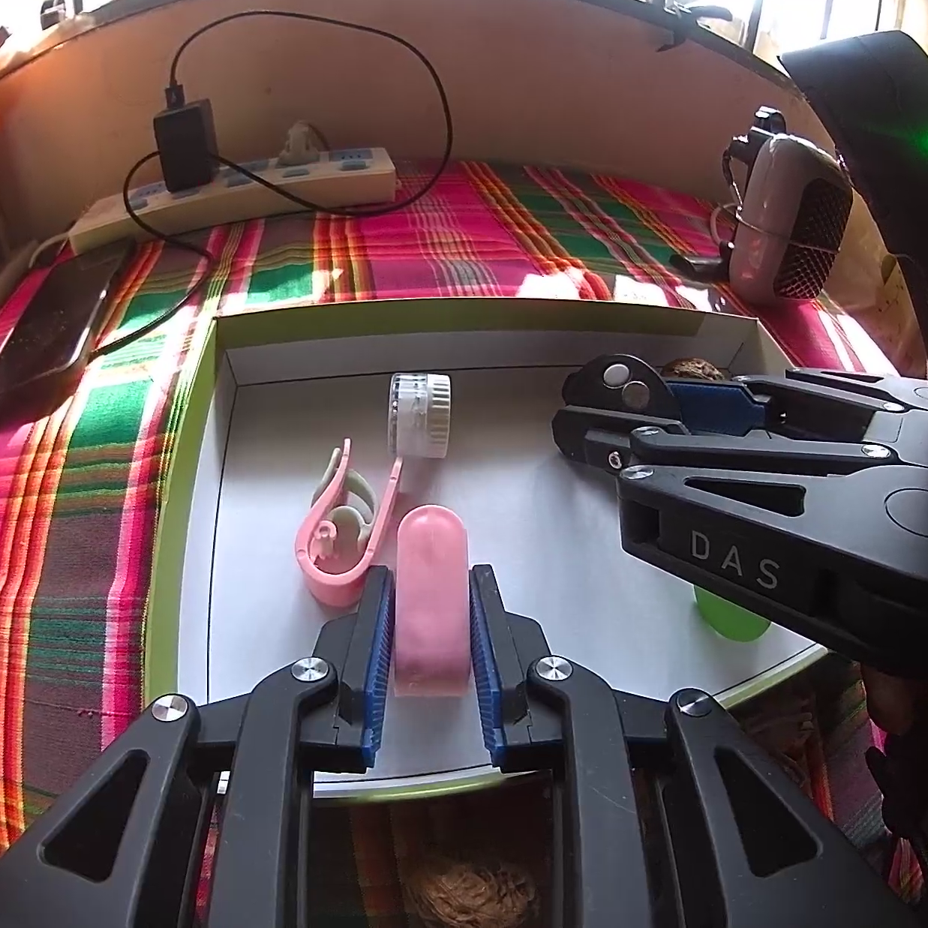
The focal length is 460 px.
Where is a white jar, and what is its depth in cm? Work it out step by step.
Pixel: (421, 415)
Edge pixels: (417, 459), (421, 372)
Size in pixels = sqrt((421 - 417)^2 + (459 - 372)^2) = 87 px
Physical size: about 2.7 cm
Depth = focal length * physical size / size in pixels = 460 * 2.7 / 87 = 14.3 cm
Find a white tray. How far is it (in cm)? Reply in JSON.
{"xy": [578, 501], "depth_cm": 15.0}
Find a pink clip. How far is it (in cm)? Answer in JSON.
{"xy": [338, 531], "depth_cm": 12.4}
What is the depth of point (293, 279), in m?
0.220
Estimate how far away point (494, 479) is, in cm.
15.3
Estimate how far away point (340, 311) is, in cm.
15.2
